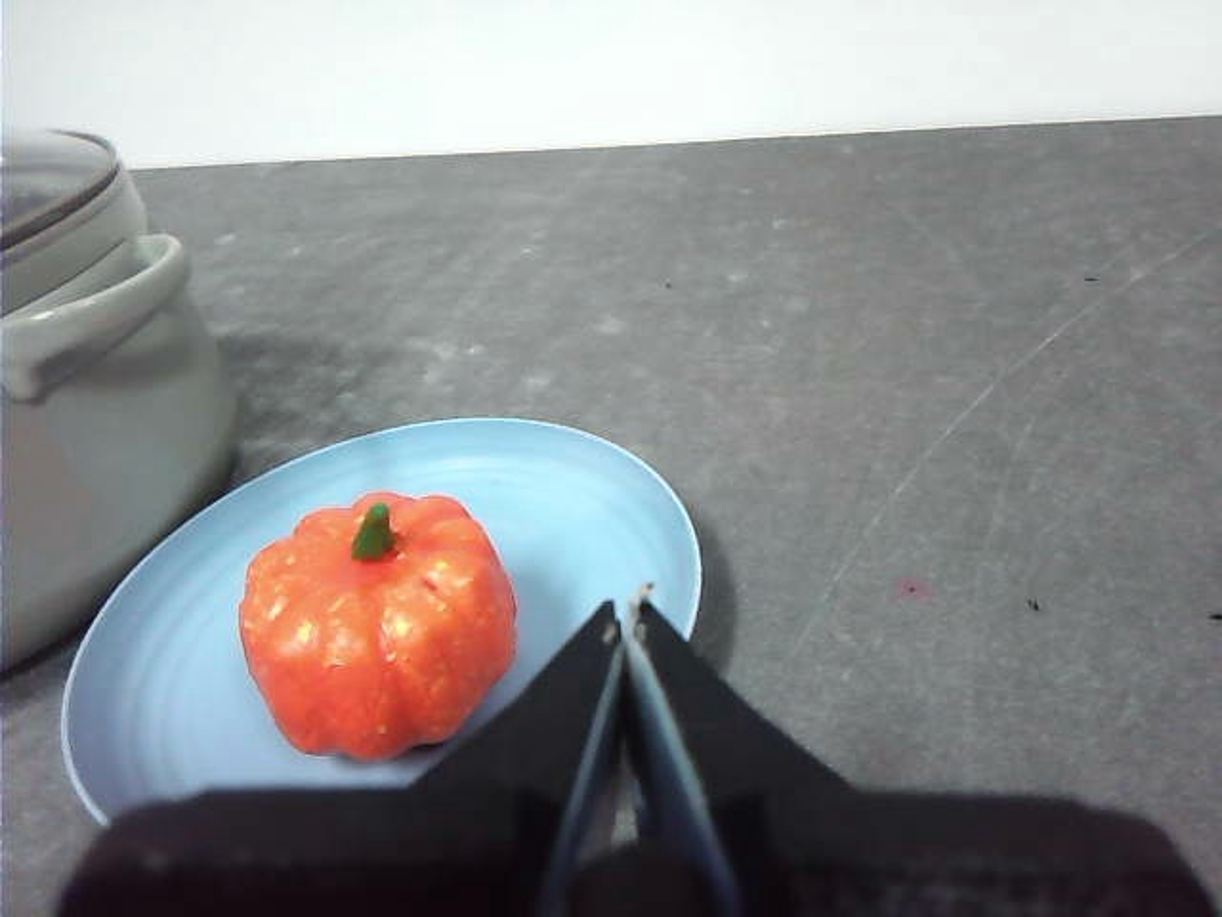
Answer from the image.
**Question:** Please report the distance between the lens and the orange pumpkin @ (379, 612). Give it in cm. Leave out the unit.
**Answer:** 23

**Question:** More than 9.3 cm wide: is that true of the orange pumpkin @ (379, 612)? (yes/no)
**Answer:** no

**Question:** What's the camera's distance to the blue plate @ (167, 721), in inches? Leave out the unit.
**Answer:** 11

